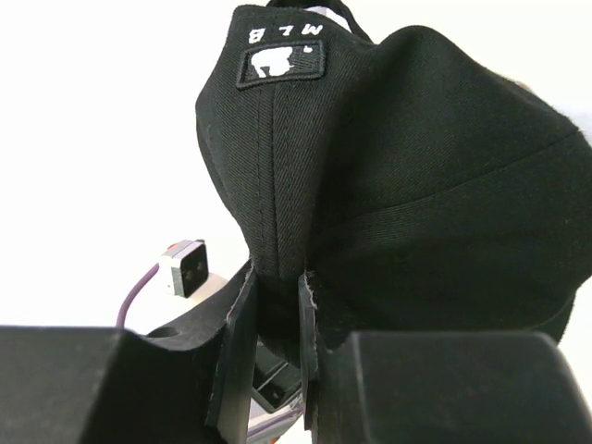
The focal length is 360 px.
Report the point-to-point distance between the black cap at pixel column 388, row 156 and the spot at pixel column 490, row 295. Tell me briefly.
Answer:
Looks like 70mm.
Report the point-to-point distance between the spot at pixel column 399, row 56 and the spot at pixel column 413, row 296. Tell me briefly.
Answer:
Looks like 91mm.
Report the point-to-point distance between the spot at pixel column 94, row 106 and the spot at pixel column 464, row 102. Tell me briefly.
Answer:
Looks like 620mm.
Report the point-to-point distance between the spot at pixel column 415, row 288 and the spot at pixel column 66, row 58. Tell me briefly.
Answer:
Looks like 644mm.
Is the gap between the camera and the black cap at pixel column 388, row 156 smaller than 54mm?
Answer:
No.
